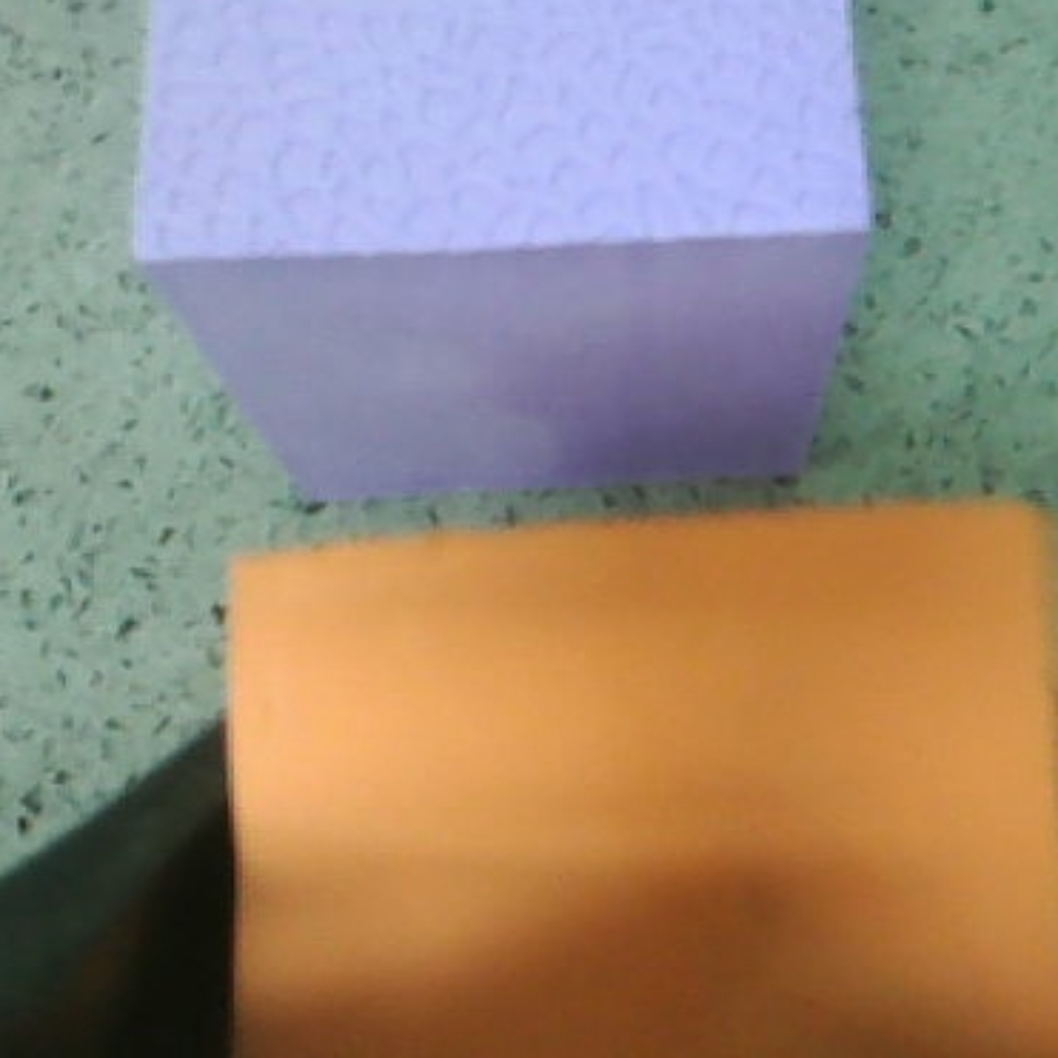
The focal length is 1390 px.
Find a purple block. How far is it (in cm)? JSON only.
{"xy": [500, 189], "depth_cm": 11.5}
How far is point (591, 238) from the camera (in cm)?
11.4
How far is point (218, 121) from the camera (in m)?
0.118
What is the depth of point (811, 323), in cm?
13.0
